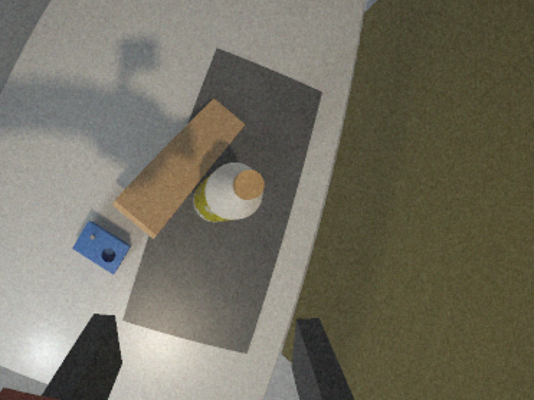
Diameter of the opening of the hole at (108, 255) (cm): 2
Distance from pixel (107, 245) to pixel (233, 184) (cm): 21
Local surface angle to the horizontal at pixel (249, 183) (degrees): 0
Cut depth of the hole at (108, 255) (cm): 3
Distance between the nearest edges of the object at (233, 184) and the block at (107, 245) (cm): 11
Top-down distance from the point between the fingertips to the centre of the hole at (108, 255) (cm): 8
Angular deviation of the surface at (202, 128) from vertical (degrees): 66
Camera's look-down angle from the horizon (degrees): 71
